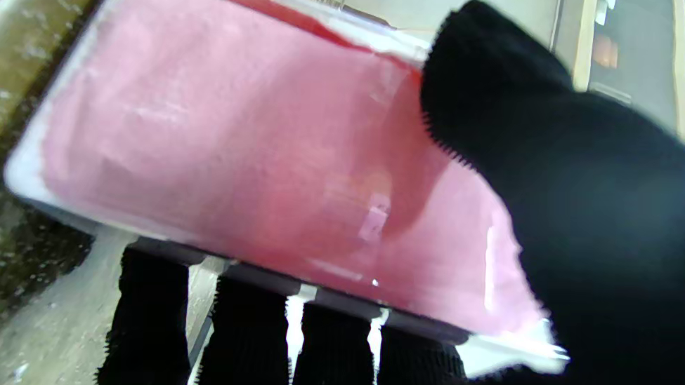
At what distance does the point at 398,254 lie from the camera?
77mm

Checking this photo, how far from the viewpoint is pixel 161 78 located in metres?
0.073

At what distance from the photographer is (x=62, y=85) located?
7.1 centimetres

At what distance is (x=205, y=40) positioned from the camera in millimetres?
76

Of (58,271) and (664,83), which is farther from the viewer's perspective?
(664,83)

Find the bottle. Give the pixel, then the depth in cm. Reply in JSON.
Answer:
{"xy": [261, 163], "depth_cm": 7.4}

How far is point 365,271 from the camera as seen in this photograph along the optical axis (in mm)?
76

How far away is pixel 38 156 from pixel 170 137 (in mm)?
24

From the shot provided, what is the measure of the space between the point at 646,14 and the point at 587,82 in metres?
0.209

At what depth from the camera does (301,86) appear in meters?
0.078

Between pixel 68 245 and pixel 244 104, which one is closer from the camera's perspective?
pixel 244 104

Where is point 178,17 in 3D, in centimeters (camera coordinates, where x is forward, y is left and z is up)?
(7.6, 3.3, 3.5)

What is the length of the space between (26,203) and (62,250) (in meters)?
0.026

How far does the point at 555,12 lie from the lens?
27.35 inches

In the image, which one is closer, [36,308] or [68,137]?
[68,137]

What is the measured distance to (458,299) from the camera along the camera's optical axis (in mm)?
77

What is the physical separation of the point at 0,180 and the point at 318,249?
0.063 meters

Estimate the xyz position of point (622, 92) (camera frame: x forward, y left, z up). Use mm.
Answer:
(665, -478, 172)
